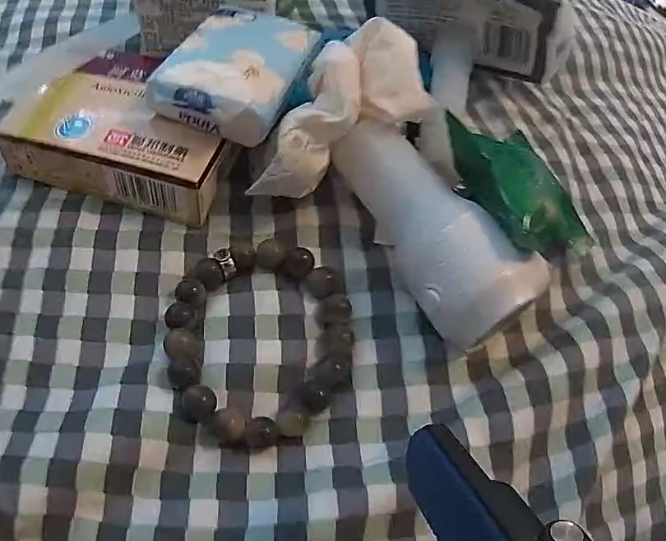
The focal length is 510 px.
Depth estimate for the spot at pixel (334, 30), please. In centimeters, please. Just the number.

29.3

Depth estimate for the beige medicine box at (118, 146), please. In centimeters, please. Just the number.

18.8

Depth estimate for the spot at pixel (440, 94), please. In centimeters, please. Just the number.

24.9

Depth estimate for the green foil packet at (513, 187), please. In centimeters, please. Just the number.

18.9

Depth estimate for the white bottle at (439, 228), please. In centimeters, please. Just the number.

18.1

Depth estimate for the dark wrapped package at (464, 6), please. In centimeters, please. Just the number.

25.4

